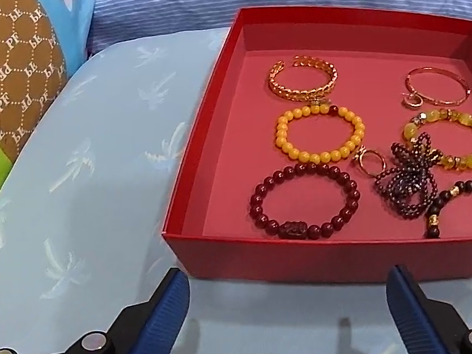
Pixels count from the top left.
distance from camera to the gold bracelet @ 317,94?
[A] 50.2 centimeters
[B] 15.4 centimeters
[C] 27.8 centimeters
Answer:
C
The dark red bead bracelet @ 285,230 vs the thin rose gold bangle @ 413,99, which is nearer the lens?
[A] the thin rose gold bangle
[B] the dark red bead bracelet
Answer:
B
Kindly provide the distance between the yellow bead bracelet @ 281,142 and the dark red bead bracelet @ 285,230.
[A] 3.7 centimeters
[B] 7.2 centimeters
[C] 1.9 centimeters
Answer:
B
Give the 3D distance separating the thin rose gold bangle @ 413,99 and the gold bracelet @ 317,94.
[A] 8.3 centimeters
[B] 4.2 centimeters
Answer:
A
